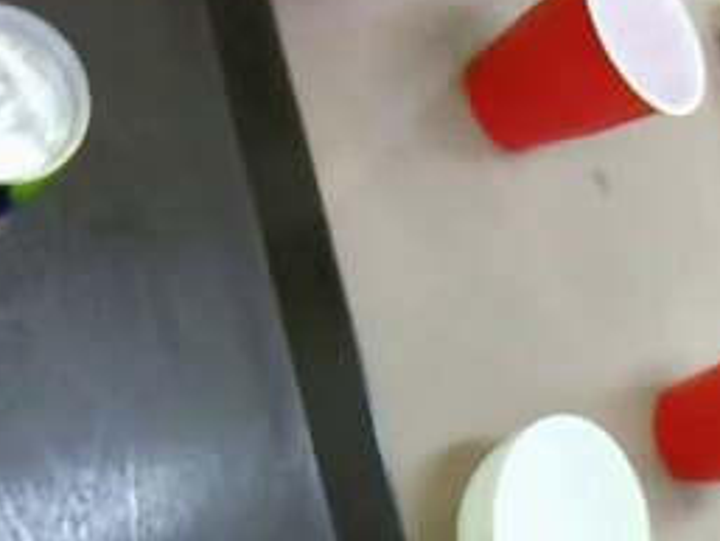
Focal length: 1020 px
- depth from camera for the spot at (303, 447)
Give it in cm. Just the number.
= 42.8
- Length of the straight line joining the spot at (15, 163) and the spot at (85, 242) (cm)? Just the number.
= 13.8
- The spot at (35, 253) — depth (cm)? Just the number.
= 37.6
- The spot at (368, 96) and the spot at (194, 32): distance (cm)? Just the number.
= 10.1
